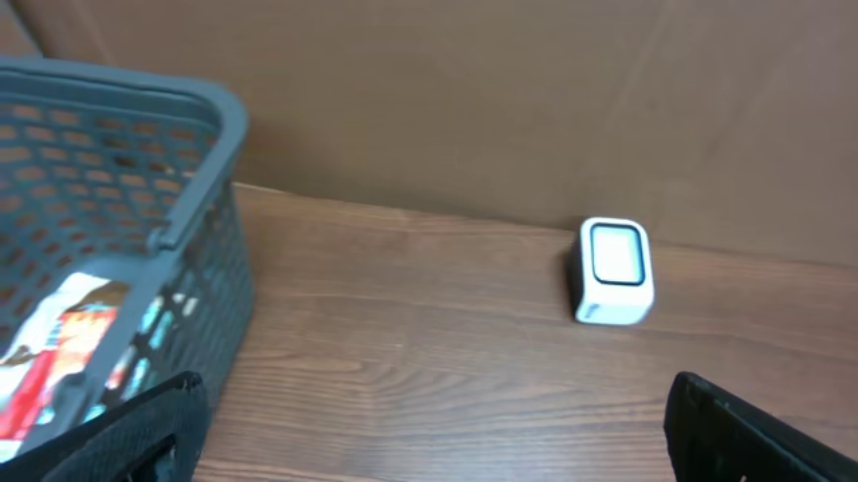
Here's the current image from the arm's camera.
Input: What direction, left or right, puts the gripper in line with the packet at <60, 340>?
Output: Left.
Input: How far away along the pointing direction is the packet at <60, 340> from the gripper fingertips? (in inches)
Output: 7.8 inches.
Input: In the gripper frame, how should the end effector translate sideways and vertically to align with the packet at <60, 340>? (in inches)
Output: Left: 11.4 inches, then down: 5.7 inches.
